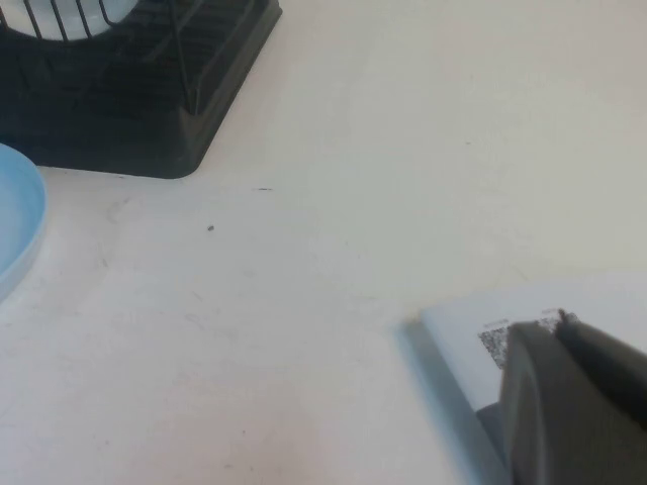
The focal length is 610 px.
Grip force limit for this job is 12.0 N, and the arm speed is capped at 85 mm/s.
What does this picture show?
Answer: A pale tabletop with a black rack holding a round white item, a light blue round dish at the left edge, and a white object with a black printed pattern partly hidden by a blurry dark gripper.
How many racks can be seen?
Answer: One
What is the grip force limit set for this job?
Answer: 12.0 N
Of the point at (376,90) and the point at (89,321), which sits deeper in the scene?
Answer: Probably the point at (376,90).
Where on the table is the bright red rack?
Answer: The rack is black, not red, and it is at the top left.
